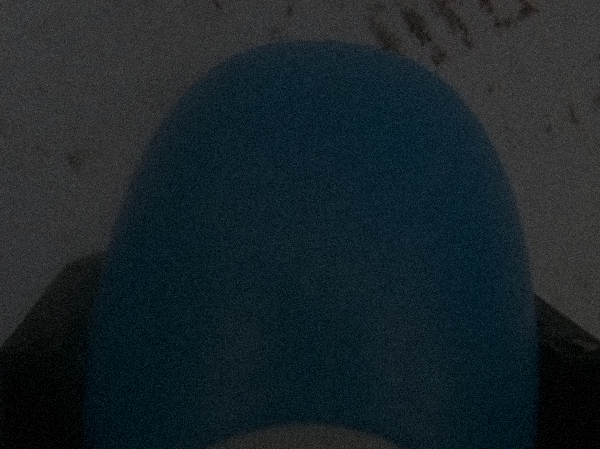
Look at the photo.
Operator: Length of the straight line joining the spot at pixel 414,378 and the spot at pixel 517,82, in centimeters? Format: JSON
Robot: {"answer_cm": 17.4}
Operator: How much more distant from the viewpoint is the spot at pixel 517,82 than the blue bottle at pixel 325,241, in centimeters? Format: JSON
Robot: {"answer_cm": 14.2}
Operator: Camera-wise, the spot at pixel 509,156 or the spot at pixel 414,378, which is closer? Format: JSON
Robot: {"answer": "spot at pixel 414,378"}
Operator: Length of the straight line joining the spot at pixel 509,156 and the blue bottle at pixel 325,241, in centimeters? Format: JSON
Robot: {"answer_cm": 16.7}
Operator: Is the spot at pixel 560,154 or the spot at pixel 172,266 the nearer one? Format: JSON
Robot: {"answer": "spot at pixel 172,266"}
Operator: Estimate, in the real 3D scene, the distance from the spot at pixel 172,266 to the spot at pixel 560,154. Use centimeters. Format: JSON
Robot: {"answer_cm": 19.0}
